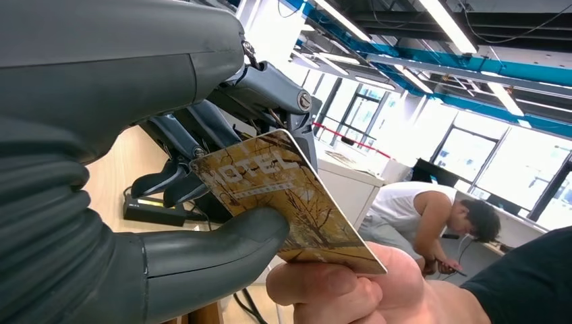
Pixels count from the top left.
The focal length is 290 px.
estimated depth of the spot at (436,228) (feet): 6.4
